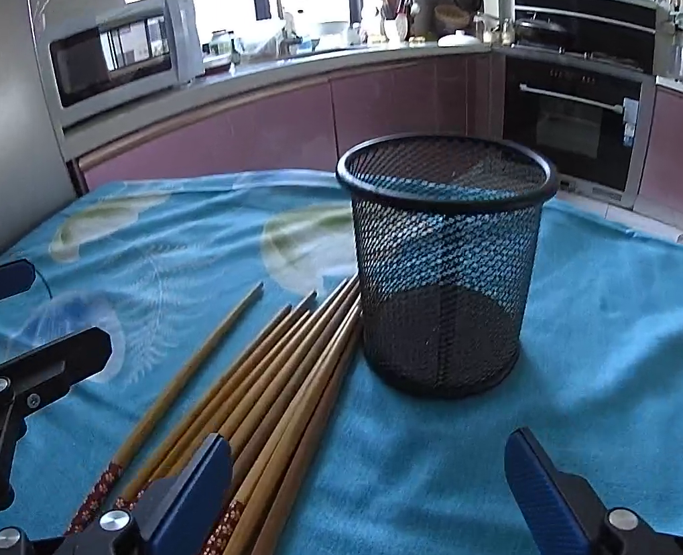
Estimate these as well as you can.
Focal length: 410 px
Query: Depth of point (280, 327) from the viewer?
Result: Close to 23.0cm.
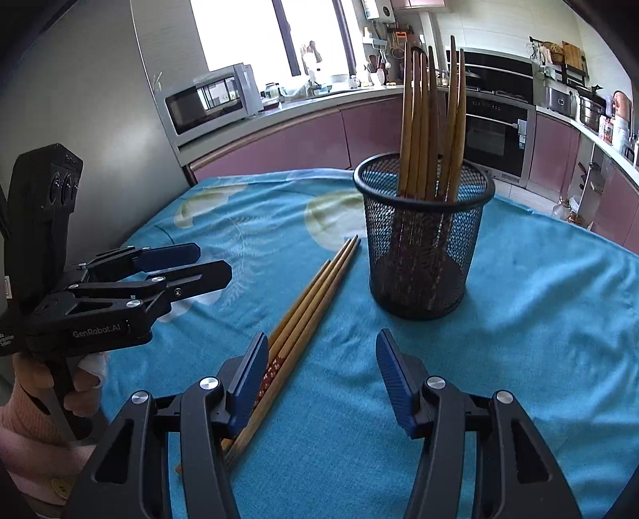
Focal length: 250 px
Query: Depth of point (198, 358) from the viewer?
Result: Close to 18.4cm.
